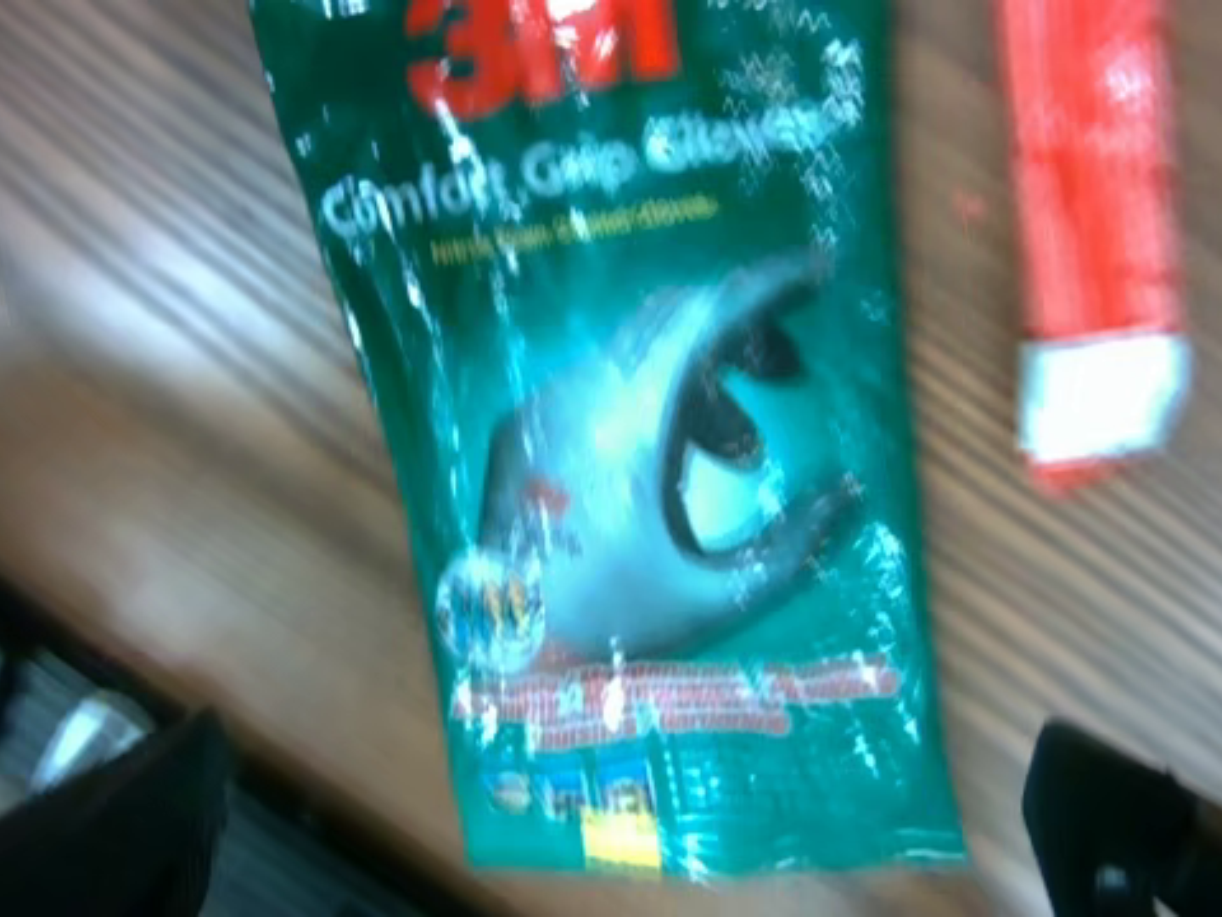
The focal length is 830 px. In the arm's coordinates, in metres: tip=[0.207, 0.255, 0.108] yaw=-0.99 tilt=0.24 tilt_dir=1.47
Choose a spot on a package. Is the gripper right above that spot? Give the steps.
Package: pixel (594, 166)
Going straight down, the gripper lands at: (714, 480)
Offset right in the picture: about -0.028 m
Offset up in the picture: about 0.071 m
Picture right, in the arm's axes = (cos(yaw), sin(yaw)) = (cos(-0.99), sin(-0.99)) = (0.549, -0.836)
Picture up, in the arm's axes = (-sin(yaw), cos(yaw)) = (0.836, 0.549)
Move = offset right * picture right + offset up * picture up = -0.028 * (0.549, -0.836) + 0.071 * (0.836, 0.549) = (0.044, 0.062) m
Goal = tip + move = (0.207, 0.255) + (0.044, 0.062) = (0.251, 0.317) m
Distance to move = sqrt(0.044^2 + 0.062^2) = 0.076 m
Lined up (within 0.02 m)? 0.076 >= 0.02, so no
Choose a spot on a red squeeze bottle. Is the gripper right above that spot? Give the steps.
Red squeeze bottle: pixel (1085, 64)
Going straight down, the gripper lands at: (714, 480)
Offset right in the picture: about 0.070 m
Offset up in the picture: about 0.090 m
Picture right, in the arm's axes = (cos(yaw), sin(yaw)) = (cos(-0.99), sin(-0.99)) = (0.549, -0.836)
Picture up, in the arm's axes = (-sin(yaw), cos(yaw)) = (0.836, 0.549)
Move = offset right * picture right + offset up * picture up = 0.070 * (0.549, -0.836) + 0.090 * (0.836, 0.549) = (0.114, -0.009) m
Goal = tip + move = (0.207, 0.255) + (0.114, -0.009) = (0.321, 0.246) m
Distance to move = sqrt(0.114^2 + (-0.009)^2) = 0.114 m
Lined up (within 0.02 m)? 0.114 >= 0.02, so no
